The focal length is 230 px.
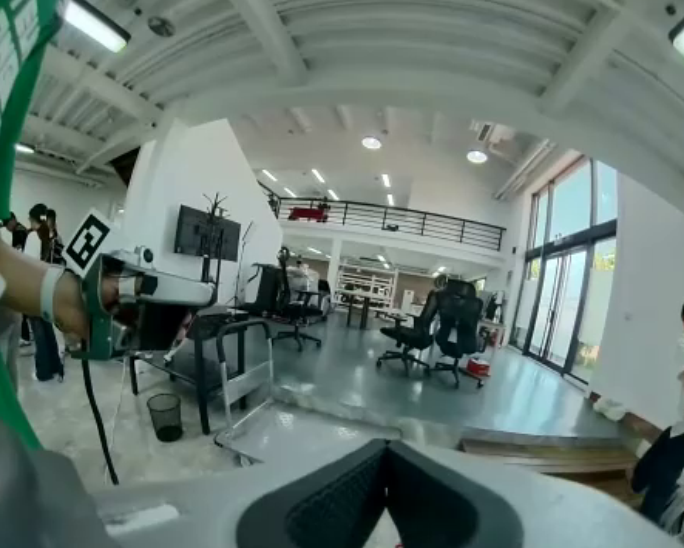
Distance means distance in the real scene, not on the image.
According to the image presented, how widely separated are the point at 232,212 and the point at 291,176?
4834 millimetres

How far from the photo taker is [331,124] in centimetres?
711.8

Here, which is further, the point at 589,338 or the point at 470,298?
the point at 589,338

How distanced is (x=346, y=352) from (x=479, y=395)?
5.601ft

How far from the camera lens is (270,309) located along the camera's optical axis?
455.9 centimetres

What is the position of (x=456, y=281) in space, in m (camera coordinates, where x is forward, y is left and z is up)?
(2.114, -1.108, -0.048)

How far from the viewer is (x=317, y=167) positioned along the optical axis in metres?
7.74

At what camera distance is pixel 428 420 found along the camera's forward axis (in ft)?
4.55

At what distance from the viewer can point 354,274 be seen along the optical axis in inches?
308.79

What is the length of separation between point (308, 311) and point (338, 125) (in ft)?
21.86

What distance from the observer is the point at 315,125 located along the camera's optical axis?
7330 millimetres

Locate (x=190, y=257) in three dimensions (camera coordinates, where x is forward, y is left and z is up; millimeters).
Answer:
(3533, 2369, 332)

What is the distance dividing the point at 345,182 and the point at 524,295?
6.55 metres

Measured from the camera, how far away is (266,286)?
4640 mm

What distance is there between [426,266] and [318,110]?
5.97 m

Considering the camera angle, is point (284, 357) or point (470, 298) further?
point (284, 357)

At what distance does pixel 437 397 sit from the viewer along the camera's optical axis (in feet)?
5.84

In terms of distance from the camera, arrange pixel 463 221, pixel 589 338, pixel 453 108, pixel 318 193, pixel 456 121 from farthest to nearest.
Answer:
1. pixel 318 193
2. pixel 463 221
3. pixel 456 121
4. pixel 589 338
5. pixel 453 108

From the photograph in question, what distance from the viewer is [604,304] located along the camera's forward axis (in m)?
2.16

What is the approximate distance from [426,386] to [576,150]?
2564 millimetres

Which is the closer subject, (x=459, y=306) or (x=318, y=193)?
(x=459, y=306)

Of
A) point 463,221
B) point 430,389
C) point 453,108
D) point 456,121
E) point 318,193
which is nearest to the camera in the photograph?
point 453,108

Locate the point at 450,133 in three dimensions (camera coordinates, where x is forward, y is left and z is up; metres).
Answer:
(5.839, -2.810, 4.091)
